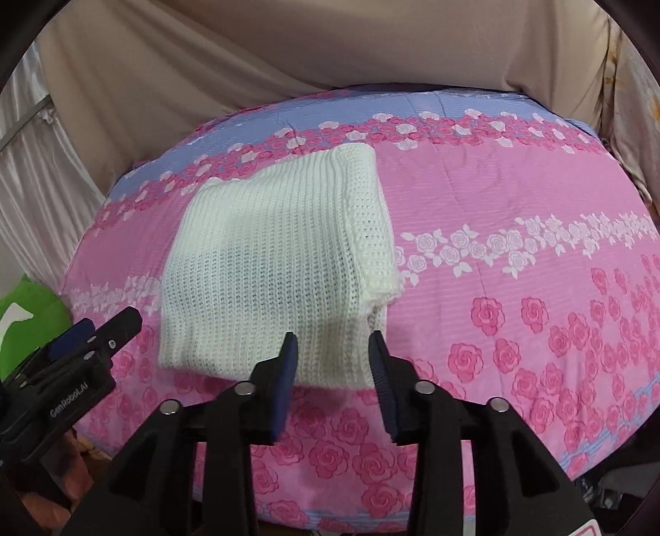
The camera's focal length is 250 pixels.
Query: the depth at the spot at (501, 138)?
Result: 325mm or so.
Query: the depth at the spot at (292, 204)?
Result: 234mm or so.
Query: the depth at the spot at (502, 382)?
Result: 176mm or so.
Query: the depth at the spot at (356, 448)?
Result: 176mm or so.
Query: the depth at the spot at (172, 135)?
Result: 584mm or so.
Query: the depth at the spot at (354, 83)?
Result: 496mm or so.
